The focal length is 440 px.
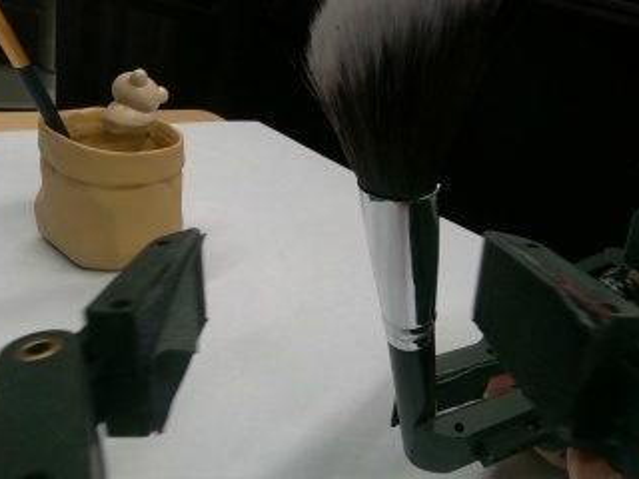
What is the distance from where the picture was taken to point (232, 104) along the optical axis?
1.47 m

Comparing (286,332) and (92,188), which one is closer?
(92,188)

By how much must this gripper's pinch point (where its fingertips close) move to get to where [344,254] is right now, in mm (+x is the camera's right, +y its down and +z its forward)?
(16, 5, 250)

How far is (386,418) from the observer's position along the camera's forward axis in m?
0.23

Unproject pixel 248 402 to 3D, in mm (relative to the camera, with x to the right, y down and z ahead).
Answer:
(-34, 79, 208)

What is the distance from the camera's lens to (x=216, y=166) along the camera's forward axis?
0.44 metres

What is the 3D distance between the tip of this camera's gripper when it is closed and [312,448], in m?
0.12

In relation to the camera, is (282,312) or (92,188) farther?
(282,312)

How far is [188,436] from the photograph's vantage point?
7.18 inches

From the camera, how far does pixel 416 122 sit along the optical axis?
65mm

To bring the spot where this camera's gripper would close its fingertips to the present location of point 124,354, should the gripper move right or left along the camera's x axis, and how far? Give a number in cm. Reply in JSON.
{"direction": "left", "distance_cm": 3.4}

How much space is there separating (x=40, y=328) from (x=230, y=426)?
10.4cm

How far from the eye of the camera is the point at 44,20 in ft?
4.58

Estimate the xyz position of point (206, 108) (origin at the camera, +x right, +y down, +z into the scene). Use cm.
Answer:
(-38.3, -44.3, 145.3)

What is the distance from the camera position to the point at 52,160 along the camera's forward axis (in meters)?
0.22

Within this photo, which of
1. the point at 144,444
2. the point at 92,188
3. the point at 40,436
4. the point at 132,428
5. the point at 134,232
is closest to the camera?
the point at 40,436

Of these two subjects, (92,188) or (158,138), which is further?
(158,138)

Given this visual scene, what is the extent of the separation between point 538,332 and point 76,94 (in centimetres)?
199.2

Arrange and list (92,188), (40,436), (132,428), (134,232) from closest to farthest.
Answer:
(40,436) → (132,428) → (92,188) → (134,232)

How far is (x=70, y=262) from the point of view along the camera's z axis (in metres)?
0.25

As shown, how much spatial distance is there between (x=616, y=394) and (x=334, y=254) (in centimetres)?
29.3

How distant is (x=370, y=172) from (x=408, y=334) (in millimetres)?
45

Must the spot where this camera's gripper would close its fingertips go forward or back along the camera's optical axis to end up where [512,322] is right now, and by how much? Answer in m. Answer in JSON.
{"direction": "back", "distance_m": 0.028}

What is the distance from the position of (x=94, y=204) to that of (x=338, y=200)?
27.8 cm

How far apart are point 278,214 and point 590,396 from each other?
0.33 m

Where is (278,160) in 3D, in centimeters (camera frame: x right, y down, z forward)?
(-4.9, -9.3, 51.1)

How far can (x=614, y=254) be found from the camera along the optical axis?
0.18m
